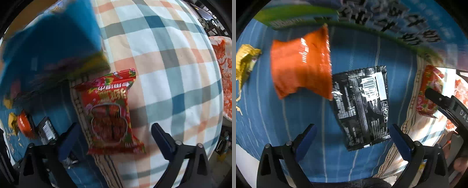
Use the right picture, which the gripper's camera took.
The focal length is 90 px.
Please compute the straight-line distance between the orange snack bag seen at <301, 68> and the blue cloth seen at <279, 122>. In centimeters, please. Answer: ~11.9 cm
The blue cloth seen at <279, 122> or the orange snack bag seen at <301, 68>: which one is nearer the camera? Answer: the orange snack bag
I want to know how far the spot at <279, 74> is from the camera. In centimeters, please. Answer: ~7.6 cm
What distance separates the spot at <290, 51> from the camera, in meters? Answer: ~0.075 m
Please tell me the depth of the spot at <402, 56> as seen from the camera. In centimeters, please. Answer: ~13.3 cm
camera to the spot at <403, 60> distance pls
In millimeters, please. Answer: ~135 mm
